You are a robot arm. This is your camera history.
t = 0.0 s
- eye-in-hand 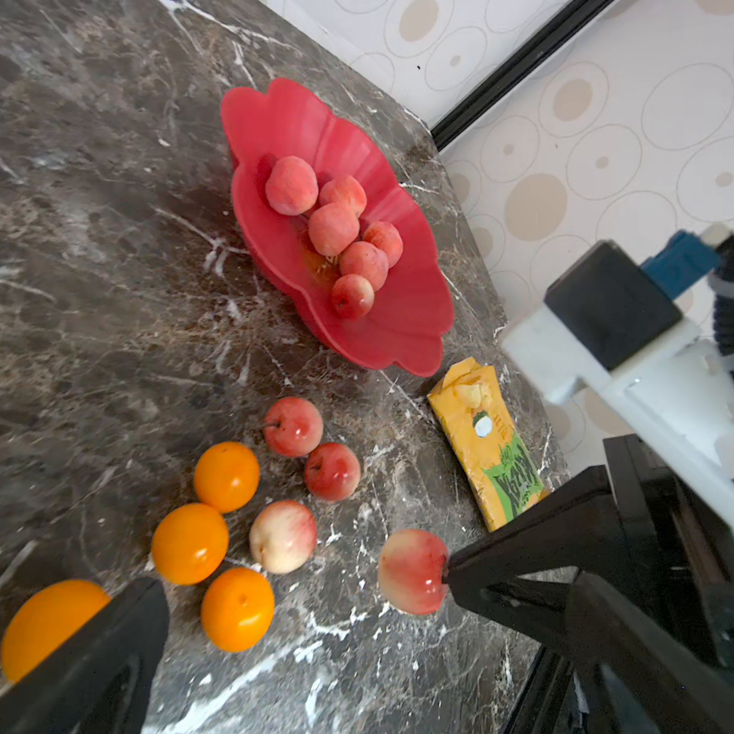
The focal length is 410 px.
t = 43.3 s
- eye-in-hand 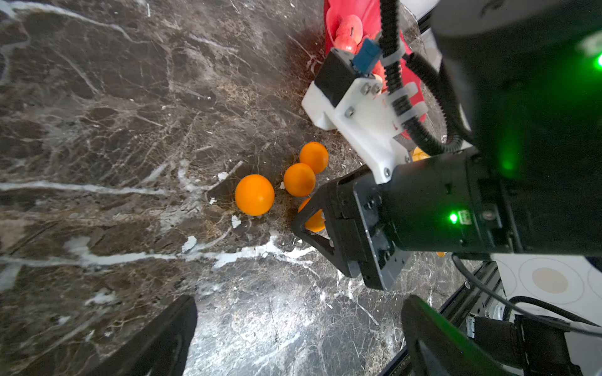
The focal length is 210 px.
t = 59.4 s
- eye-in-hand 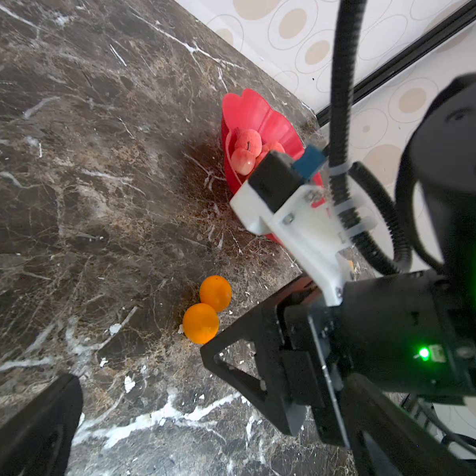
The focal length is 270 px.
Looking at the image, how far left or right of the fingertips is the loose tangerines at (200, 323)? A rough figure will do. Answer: Something like 0.01 m to the left.
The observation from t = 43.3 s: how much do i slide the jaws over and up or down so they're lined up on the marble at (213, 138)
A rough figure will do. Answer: Shift it 0.08 m to the left and 0.04 m up.
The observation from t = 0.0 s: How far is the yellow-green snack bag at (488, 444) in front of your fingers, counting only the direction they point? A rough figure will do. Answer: 0.28 m more.
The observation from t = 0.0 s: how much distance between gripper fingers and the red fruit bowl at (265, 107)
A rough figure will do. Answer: The fingertips are 0.33 m from the red fruit bowl at (265, 107).
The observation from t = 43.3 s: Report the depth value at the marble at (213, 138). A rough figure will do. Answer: Its depth is about 0.19 m.
